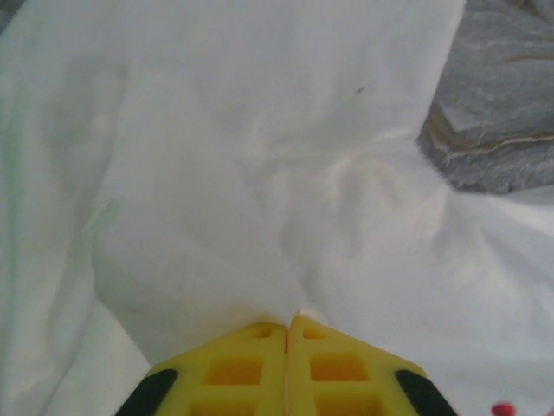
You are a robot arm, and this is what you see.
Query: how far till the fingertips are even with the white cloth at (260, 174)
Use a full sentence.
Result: The forward offset of the white cloth at (260, 174) from the gripper's fingertips along the gripper's axis is 7.4 cm.
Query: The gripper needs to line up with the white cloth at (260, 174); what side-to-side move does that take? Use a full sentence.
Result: To line the gripper up with the white cloth at (260, 174), it needs to move 1.2 cm to the left.
